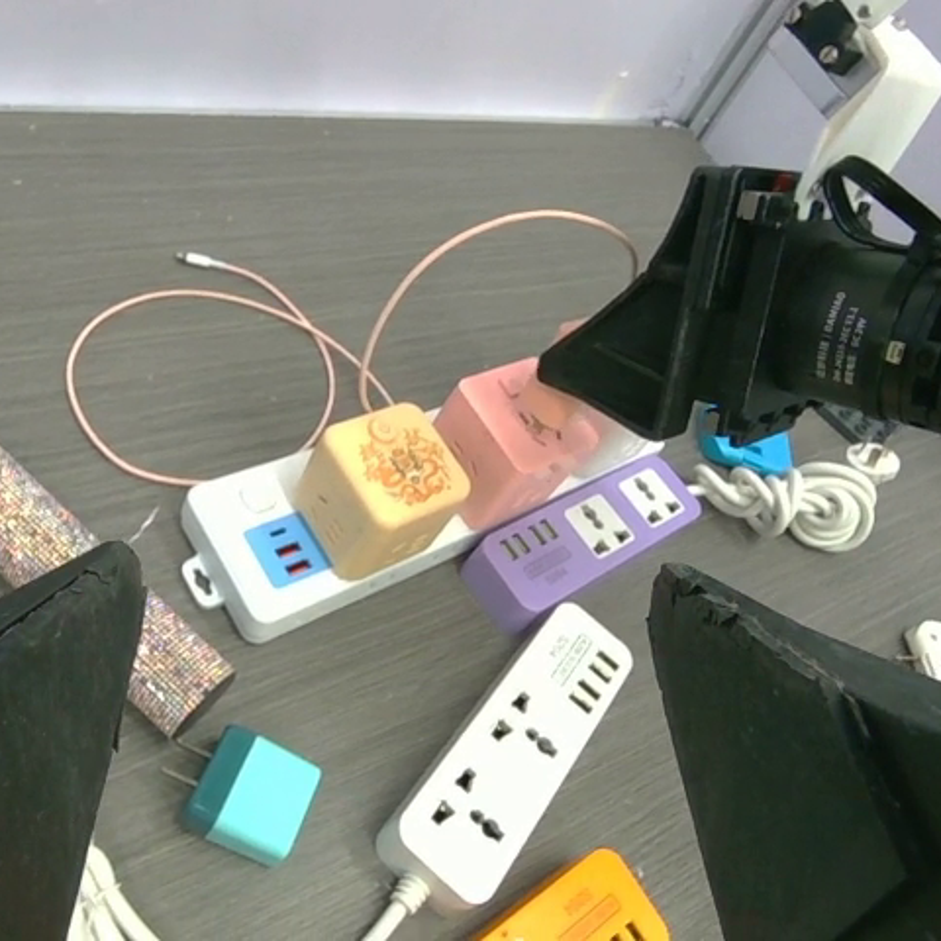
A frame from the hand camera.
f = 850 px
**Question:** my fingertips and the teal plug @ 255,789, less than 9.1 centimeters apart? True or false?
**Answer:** False.

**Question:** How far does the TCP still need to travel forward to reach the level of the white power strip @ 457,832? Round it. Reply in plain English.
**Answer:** The gripper's remaining advance to be level with the white power strip @ 457,832 is 1 inch.

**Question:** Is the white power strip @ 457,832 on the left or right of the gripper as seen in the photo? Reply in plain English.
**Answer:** To line up with the white power strip @ 457,832, the gripper must shift right.

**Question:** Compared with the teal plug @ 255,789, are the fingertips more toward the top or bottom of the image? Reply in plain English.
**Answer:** The fingertips are closer to the top edge than the teal plug @ 255,789.

